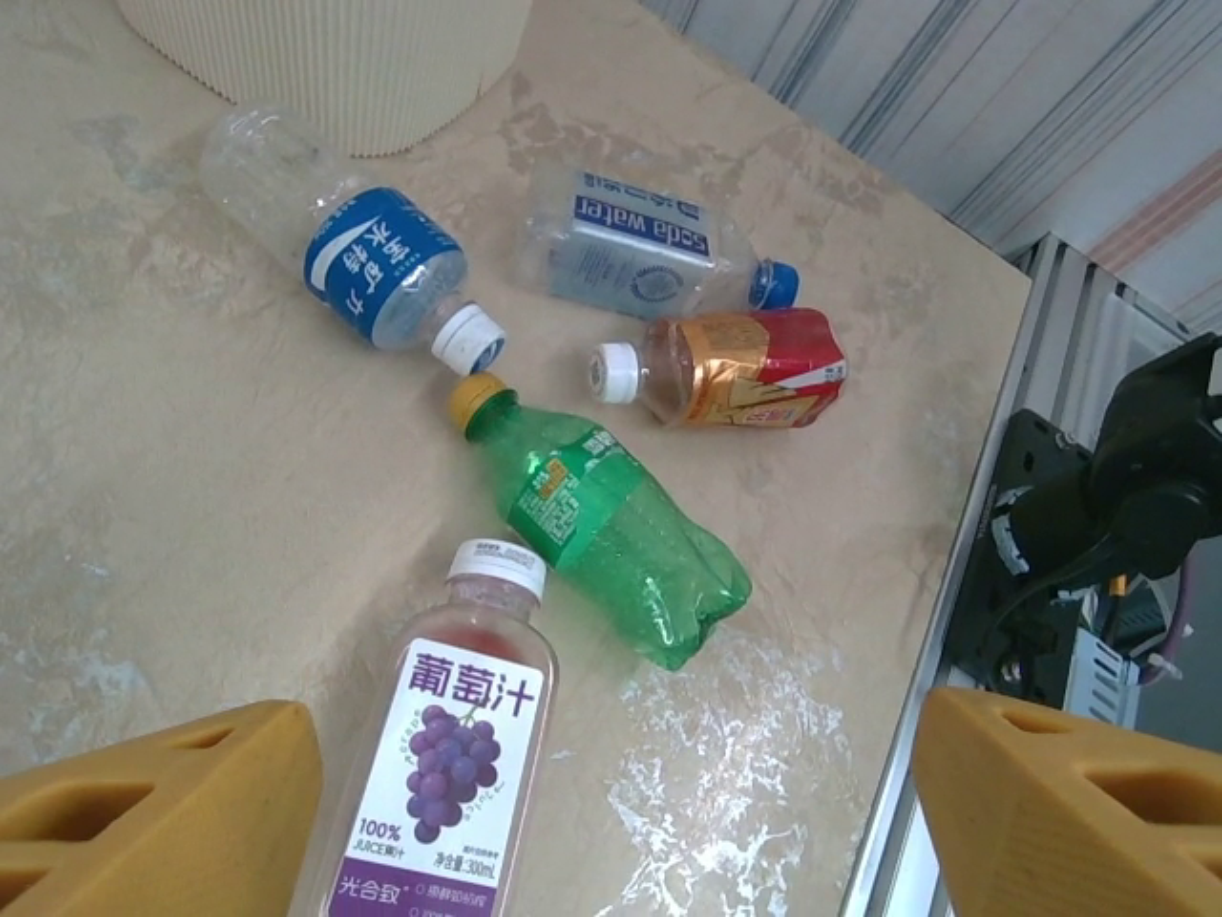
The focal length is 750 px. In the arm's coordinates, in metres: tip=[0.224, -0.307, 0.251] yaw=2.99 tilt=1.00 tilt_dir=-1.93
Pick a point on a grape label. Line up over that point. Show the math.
Grape label: at (443, 788)
Spot straight below the gripper: (436, 818)
Gap right in the picture ≈ 0.000 m
Gap up in the picture ≈ 0.010 m
Picture right, in the arm's axes = (cos(yaw), sin(yaw)) = (cos(2.99), sin(2.99)) = (-0.989, 0.151)
Picture up, in the arm's axes = (-sin(yaw), cos(yaw)) = (-0.151, -0.989)
Move = gap right * picture right + gap up * picture up = 0.000 * (-0.989, 0.151) + 0.010 * (-0.151, -0.989) = (-0.002, -0.010) m
Goal = tip + move = (0.224, -0.307) + (-0.002, -0.010) = (0.222, -0.317) m
Length of the move = sqrt((-0.002)^2 + (-0.010)^2) = 0.010 m
Lined up already (within 0.02 m)? 0.010 < 0.02, so yes
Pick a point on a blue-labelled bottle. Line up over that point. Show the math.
Blue-labelled bottle: at (350, 234)
Spot straight below the gripper: (436, 818)
Gap right in the picture ≈ -0.068 m
Gap up in the picture ≈ 0.229 m
Picture right, in the arm's axes = (cos(yaw), sin(yaw)) = (cos(2.99), sin(2.99)) = (-0.989, 0.151)
Picture up, in the arm's axes = (-sin(yaw), cos(yaw)) = (-0.151, -0.989)
Move = gap right * picture right + gap up * picture up = -0.068 * (-0.989, 0.151) + 0.229 * (-0.151, -0.989) = (0.033, -0.237) m
Goal = tip + move = (0.224, -0.307) + (0.033, -0.237) = (0.257, -0.544) m
Length of the move = sqrt(0.033^2 + (-0.237)^2) = 0.239 m
Lined up already (within 0.02 m)? 0.239 >= 0.02, so no
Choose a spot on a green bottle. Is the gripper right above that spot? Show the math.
Green bottle: at (575, 495)
Spot straight below the gripper: (436, 818)
Gap right in the picture ≈ 0.040 m
Gap up in the picture ≈ 0.121 m
Picture right, in the arm's axes = (cos(yaw), sin(yaw)) = (cos(2.99), sin(2.99)) = (-0.989, 0.151)
Picture up, in the arm's axes = (-sin(yaw), cos(yaw)) = (-0.151, -0.989)
Move = gap right * picture right + gap up * picture up = 0.040 * (-0.989, 0.151) + 0.121 * (-0.151, -0.989) = (-0.058, -0.114) m
Goal = tip + move = (0.224, -0.307) + (-0.058, -0.114) = (0.166, -0.421) m
Length of the move = sqrt((-0.058)^2 + (-0.114)^2) = 0.128 m
Lined up (within 0.02 m)? 0.128 >= 0.02, so no
